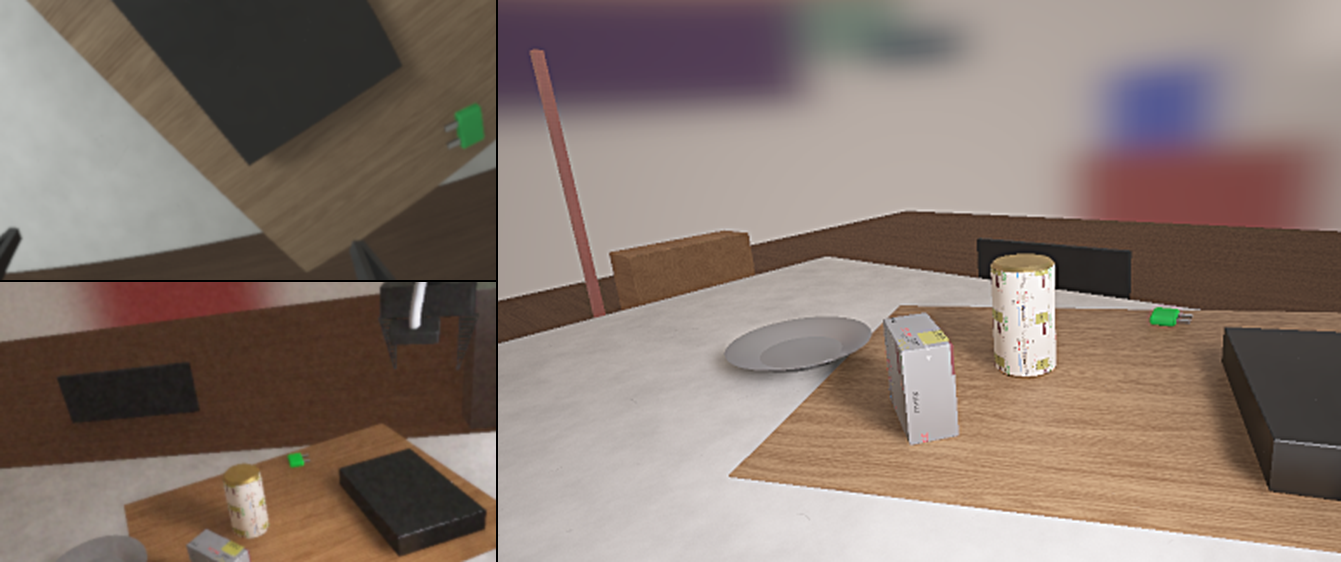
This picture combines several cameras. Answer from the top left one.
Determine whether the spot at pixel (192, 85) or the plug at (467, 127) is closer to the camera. The spot at pixel (192, 85).
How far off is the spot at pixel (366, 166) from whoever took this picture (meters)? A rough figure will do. 0.39 meters.
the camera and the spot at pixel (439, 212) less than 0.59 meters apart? No.
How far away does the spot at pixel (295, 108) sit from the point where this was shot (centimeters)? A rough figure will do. 31 centimeters.
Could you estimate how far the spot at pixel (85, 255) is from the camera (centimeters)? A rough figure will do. 43 centimeters.
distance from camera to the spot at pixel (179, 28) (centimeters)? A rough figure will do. 27 centimeters.
